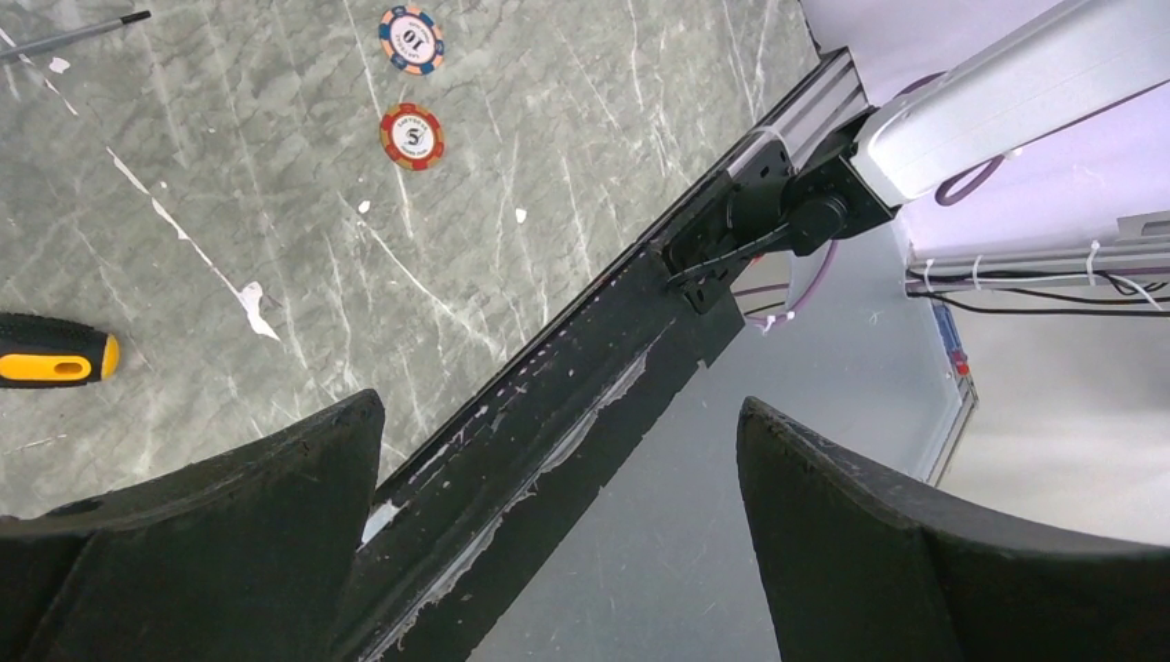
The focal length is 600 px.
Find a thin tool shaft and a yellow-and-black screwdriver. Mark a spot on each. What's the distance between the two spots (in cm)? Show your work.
Thin tool shaft: at (46, 44), depth ≈ 26.1 cm
Yellow-and-black screwdriver: at (58, 355), depth ≈ 24.3 cm
Gap in the image plane ≈ 13.8 cm
Depth gap = 26.1 - 24.3 = 1.8 cm
Total distance = √(gap in the image plane² + depth gap²) = √(13.8² + 1.8²) = 13.9 cm
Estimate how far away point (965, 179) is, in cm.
67.5
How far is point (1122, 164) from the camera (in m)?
0.59
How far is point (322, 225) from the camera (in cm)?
33.2
